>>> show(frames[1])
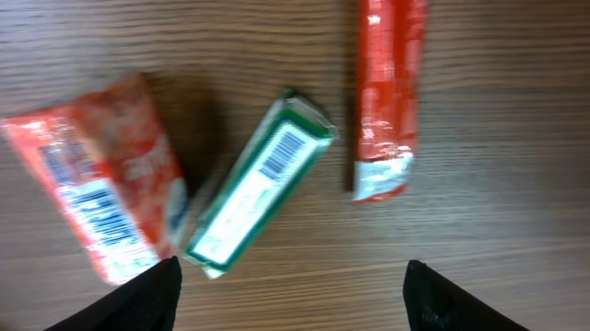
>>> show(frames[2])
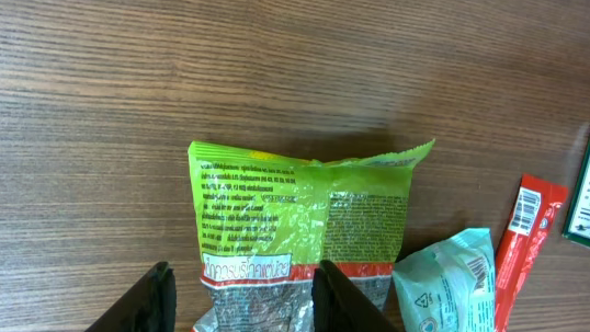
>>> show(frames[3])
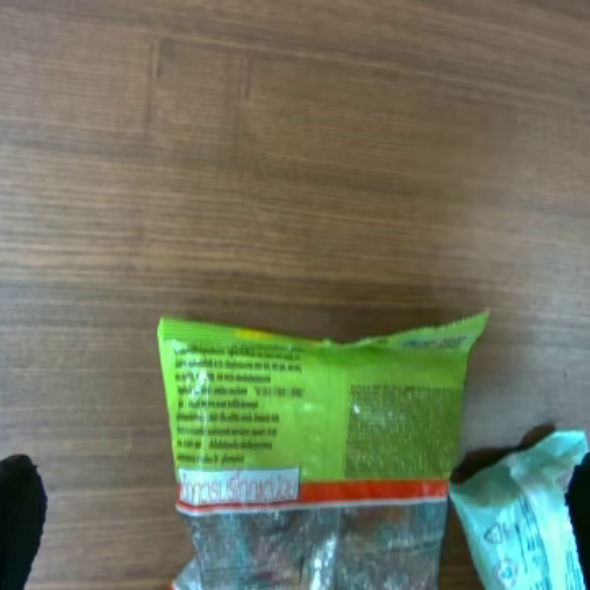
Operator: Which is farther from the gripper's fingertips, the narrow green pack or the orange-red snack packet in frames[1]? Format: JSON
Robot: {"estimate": "orange-red snack packet"}
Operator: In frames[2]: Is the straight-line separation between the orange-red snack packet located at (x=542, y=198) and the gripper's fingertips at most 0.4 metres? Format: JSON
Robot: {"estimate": true}
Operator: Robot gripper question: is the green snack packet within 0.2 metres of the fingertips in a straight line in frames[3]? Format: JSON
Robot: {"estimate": true}
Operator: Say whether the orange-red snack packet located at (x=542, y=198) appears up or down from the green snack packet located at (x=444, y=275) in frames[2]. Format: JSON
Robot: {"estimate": "up"}
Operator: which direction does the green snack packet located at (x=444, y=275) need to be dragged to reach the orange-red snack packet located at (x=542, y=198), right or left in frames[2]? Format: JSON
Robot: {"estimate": "right"}
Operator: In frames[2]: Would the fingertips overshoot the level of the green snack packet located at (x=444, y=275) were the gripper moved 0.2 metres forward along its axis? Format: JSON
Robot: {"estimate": true}
